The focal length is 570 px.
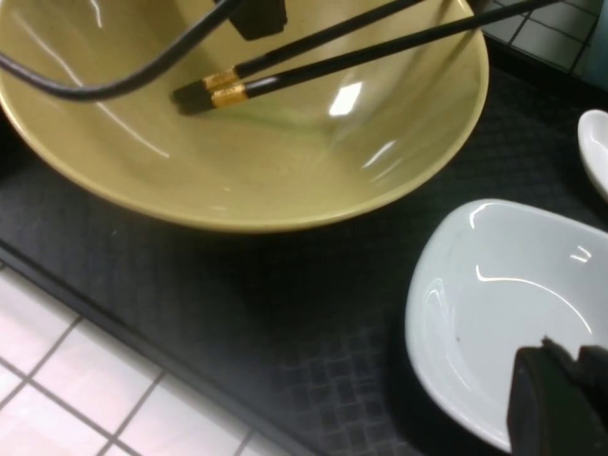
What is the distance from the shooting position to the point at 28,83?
0.253 metres

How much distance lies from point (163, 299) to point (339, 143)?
13.1 centimetres

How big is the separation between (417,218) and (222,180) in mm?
111

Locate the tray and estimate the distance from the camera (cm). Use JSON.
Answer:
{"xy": [126, 253], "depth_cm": 30.6}

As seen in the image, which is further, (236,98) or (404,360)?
(236,98)

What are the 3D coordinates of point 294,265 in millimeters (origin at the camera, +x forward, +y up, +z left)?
(306, -20, 5)

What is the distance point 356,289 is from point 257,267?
2.09 inches

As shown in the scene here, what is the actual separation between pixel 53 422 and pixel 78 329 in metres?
0.043

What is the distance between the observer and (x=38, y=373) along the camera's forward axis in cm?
27.3

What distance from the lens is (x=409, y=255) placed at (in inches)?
12.25

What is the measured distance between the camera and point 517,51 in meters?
0.395

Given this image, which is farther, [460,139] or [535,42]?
[535,42]

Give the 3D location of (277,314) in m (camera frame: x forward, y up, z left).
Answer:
(0.289, -0.043, 0.013)

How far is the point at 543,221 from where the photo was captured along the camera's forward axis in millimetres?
294

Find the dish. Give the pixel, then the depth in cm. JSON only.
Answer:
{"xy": [505, 304], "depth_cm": 29.2}

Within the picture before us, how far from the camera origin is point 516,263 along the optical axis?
0.976 ft

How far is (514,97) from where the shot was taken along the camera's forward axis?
382 millimetres

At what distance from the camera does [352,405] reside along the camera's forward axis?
10.45 inches
